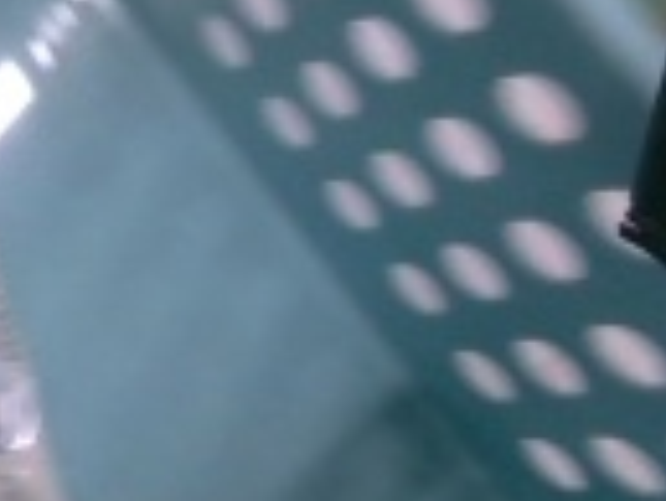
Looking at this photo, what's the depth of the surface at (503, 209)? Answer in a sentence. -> The surface at (503, 209) has a depth from the camera of 143 millimeters.
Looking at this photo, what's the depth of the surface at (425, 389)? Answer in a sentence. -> The surface at (425, 389) has a depth from the camera of 187 millimeters.
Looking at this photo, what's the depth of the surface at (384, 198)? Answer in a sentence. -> The surface at (384, 198) has a depth from the camera of 160 millimeters.
